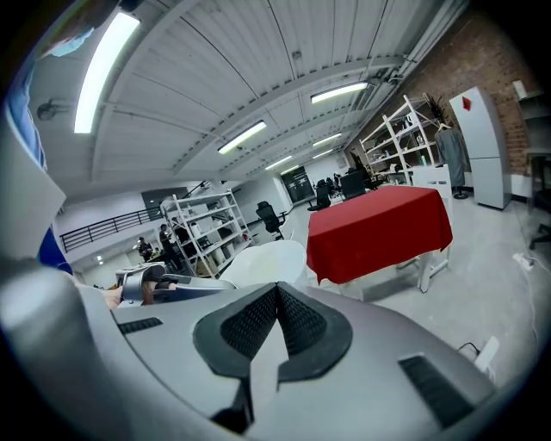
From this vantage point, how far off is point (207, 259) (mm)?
1298 mm
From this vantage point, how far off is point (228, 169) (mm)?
2189 mm
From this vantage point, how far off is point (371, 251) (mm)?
375 mm
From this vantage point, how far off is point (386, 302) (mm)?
456 mm
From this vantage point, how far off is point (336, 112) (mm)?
1415 mm
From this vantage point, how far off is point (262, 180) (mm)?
2763 mm
